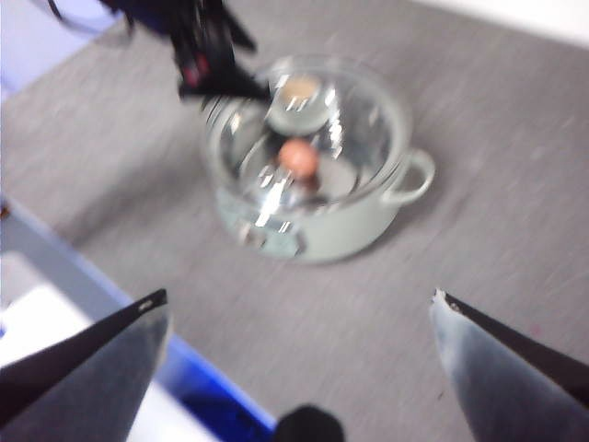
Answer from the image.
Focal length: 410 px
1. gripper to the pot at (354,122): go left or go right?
right
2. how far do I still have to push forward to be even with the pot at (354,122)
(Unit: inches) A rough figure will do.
17in
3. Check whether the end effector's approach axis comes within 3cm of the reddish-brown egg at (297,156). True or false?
false
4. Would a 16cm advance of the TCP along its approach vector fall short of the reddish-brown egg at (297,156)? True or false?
true
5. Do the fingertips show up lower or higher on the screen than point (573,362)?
higher
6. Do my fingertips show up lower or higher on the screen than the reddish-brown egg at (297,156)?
lower
